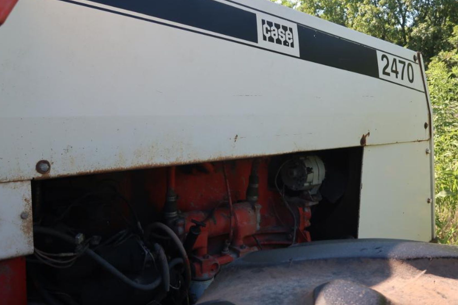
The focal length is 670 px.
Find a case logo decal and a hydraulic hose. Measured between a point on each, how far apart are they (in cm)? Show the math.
Case logo decal: pixel (277, 33), depth ~ 228.6 cm
Hydraulic hose: pixel (102, 260), depth ~ 190.8 cm
Difference across the image ~ 89.6 cm
Depth difference = 228.6 - 190.8 = 37.8 cm
Total distance = sqrt(difference across the image**2 + depth difference**2) = sqrt(89.6**2 + 37.8**2) = 97.2 cm
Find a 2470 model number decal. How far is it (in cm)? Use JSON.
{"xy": [398, 70], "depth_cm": 290.4}
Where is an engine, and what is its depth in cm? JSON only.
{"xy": [172, 232], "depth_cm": 209.9}
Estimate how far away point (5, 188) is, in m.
1.656
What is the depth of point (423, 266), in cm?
187.7
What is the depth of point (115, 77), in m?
1.822
